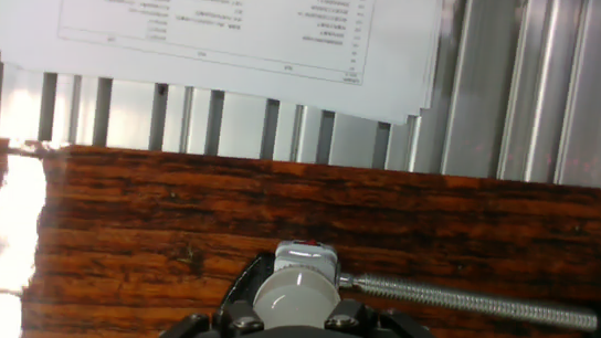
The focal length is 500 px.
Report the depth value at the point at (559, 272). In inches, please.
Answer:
about 13.7 in
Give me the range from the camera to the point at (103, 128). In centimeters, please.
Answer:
about 35.6 cm
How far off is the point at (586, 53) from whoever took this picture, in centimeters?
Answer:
about 34.0 cm
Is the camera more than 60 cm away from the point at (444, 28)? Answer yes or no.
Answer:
no
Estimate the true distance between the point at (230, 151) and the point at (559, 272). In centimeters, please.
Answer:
about 24.5 cm
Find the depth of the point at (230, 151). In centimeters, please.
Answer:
about 35.3 cm
